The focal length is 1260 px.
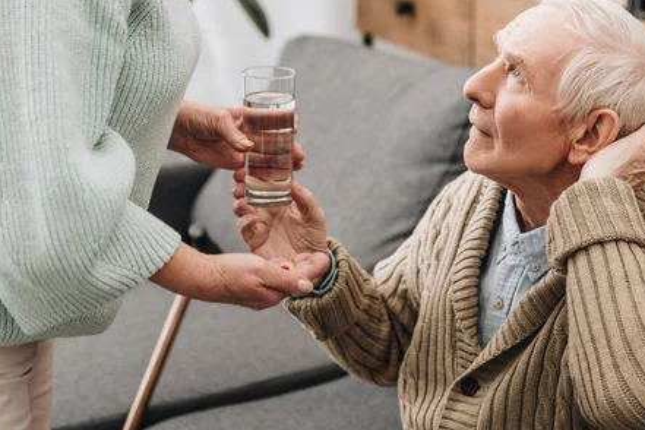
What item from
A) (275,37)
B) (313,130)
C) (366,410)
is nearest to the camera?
(366,410)

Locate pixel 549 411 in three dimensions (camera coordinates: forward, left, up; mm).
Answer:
(1528, -276, -240)

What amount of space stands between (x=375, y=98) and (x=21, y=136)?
149cm

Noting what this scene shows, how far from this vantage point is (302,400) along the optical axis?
2.26 metres

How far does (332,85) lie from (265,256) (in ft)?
3.81

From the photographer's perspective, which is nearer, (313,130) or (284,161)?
(284,161)

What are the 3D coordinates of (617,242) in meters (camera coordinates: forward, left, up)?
(1.40, -0.33, -0.03)

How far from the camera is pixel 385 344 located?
1.78 m

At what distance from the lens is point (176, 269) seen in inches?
53.9

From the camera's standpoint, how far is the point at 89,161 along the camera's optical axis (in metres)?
1.27

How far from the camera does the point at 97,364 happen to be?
237 cm

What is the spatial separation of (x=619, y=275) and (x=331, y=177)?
1271 mm

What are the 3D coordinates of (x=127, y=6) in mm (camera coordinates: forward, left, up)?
(1293, 200, 214)

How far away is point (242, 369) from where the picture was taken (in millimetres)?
2373

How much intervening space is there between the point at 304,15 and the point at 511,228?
2.25 meters

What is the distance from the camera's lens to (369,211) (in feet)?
8.05

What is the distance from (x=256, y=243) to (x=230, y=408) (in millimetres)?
631

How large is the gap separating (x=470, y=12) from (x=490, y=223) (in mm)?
1376

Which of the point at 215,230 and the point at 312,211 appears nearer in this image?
the point at 312,211

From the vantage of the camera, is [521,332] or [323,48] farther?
[323,48]

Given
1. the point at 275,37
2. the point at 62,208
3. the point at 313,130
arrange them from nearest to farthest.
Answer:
the point at 62,208 < the point at 313,130 < the point at 275,37

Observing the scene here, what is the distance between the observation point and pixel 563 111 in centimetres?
152

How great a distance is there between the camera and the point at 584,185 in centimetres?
144
